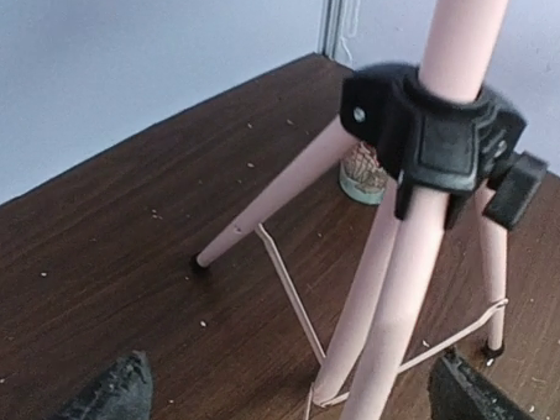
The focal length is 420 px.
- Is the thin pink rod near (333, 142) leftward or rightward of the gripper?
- Right
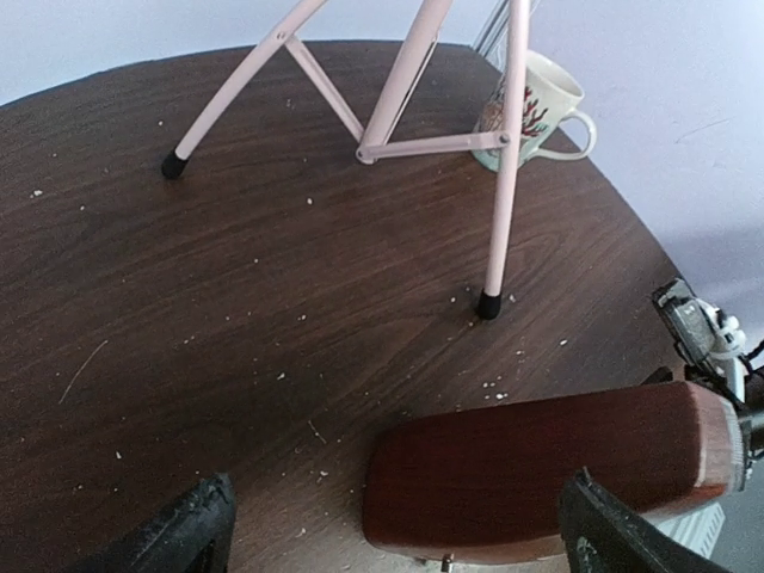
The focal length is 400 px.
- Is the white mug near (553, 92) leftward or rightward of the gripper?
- Right
